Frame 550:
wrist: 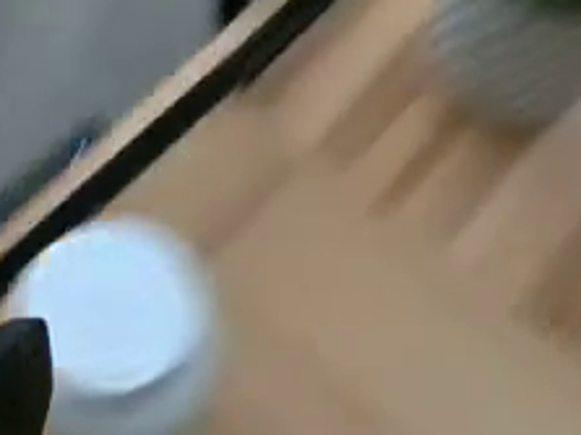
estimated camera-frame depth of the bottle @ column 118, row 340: 23.1 cm
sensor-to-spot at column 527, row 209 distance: 59.2 cm
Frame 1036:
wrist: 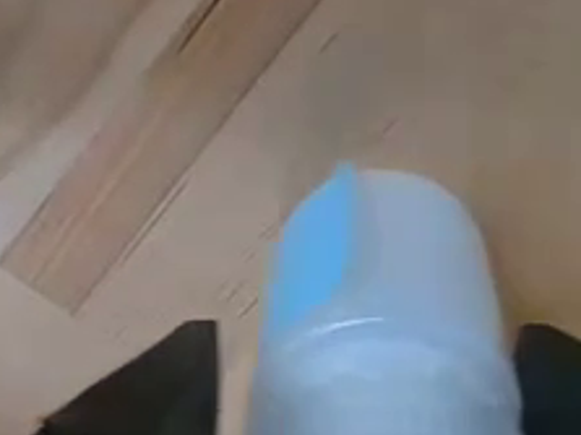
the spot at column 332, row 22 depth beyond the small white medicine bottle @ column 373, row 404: 2.9 cm
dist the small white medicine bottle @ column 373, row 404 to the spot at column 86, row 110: 6.7 cm
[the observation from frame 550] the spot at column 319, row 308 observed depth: 38.2 cm
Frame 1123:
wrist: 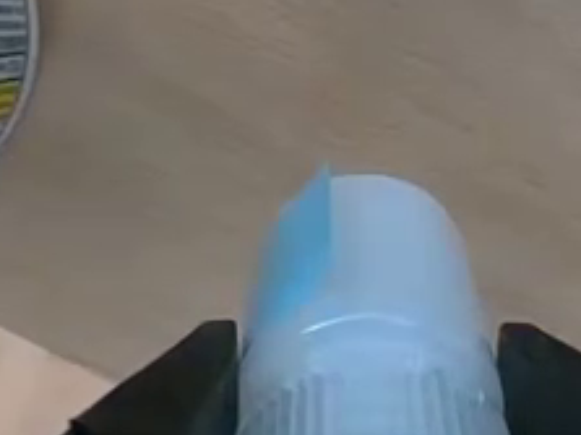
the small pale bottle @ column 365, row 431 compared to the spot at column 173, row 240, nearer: the small pale bottle @ column 365, row 431
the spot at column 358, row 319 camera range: 9.6 cm
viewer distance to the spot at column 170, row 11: 15.9 cm
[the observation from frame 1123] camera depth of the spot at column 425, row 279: 10.5 cm
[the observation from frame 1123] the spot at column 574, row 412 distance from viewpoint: 8.1 cm
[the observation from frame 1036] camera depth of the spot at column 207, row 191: 13.5 cm
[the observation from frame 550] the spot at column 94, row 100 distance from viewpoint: 155.7 cm
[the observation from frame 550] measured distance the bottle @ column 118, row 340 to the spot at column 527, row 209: 42.2 cm
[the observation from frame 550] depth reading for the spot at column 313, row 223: 40.1 cm
